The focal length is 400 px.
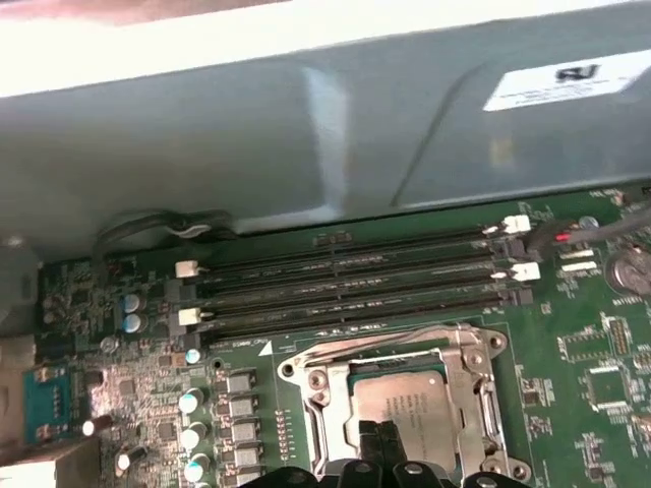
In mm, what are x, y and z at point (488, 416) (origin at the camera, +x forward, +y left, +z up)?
(169, -69, -71)

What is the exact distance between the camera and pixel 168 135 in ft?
0.30

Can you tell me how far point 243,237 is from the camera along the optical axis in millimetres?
192

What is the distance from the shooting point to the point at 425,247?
0.605ft

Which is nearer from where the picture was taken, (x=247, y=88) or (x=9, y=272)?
(x=247, y=88)

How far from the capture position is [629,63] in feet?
0.26

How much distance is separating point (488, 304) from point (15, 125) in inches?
6.87

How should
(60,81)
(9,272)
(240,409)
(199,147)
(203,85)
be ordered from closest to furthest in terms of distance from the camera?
(60,81) < (203,85) < (199,147) < (9,272) < (240,409)

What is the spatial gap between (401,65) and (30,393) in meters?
0.20

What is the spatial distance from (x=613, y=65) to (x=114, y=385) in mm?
211

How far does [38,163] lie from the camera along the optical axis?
94mm

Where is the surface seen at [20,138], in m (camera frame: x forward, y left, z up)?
(0.082, 0.063, 0.023)

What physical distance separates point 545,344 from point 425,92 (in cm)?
14.7

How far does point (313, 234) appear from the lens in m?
0.19

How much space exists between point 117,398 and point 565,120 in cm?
20.4

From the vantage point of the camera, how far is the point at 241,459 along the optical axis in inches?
6.72

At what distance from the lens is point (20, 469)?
0.498 feet

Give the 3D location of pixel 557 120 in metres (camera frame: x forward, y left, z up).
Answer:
(0.102, -0.060, 0.033)

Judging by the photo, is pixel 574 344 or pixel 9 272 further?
pixel 574 344

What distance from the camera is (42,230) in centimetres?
14.0

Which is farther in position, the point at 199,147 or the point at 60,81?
the point at 199,147

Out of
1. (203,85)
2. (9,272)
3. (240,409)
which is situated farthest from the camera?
(240,409)

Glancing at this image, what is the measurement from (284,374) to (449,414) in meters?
0.07
